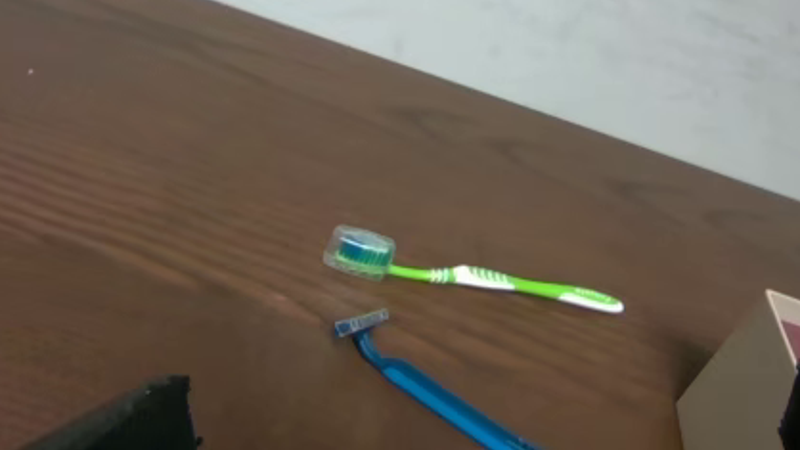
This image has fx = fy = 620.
**Question:** Which side should the gripper move toward to decrease its distance from the green toothbrush at (360, 249)?
**Answer:** Left.

**Question:** Pretend the robot grabs the green toothbrush at (360, 249) and brings it to the blue razor at (504, 443). Does the gripper carry it left or right in the frame?
**Answer:** Right.

**Question:** In the camera image, is the blue razor at (504, 443) up or down from the green toothbrush at (360, 249)?
**Answer:** Down.

